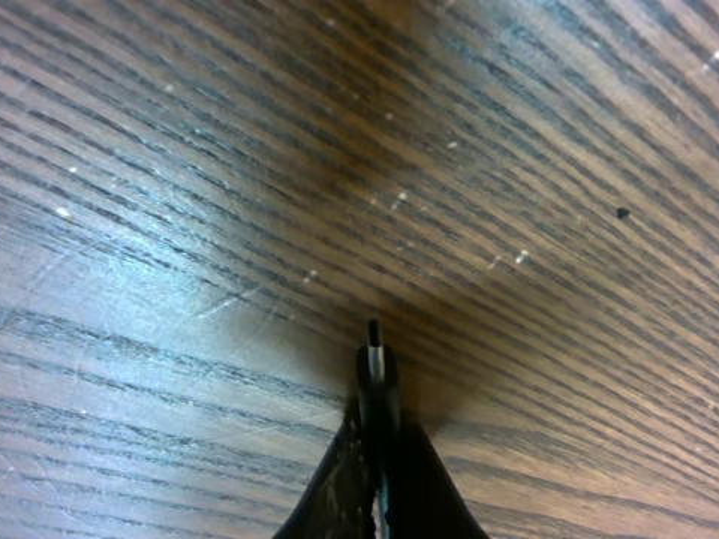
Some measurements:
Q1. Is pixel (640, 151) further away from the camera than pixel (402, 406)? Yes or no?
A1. no

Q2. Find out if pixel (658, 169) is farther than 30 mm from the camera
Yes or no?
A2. yes

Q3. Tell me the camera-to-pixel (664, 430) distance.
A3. 97 mm

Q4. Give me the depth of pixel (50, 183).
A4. 70 mm

